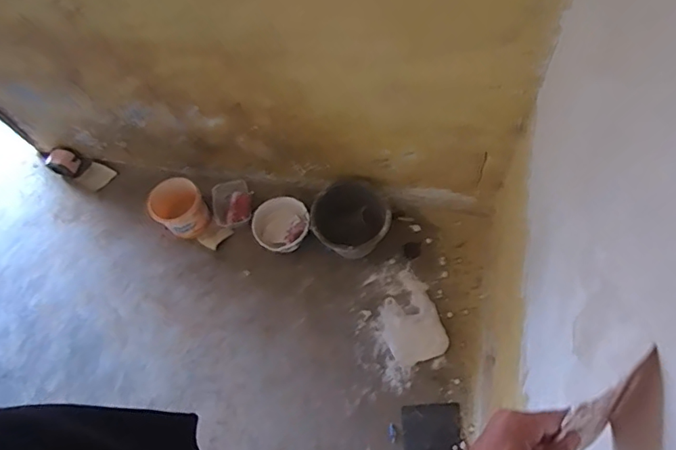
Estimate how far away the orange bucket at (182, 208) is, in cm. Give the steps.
Edge pixels: (153, 187), (207, 227)
True size ≈ 22.5 cm
Size in pixels = √((207 − 153)² + (227 − 187)²) = 67 px
Focal length ≈ 500 px
Depth = focal length × true size ÷ size in pixels = 500 × 22.5 ÷ 67 = 167.9 cm
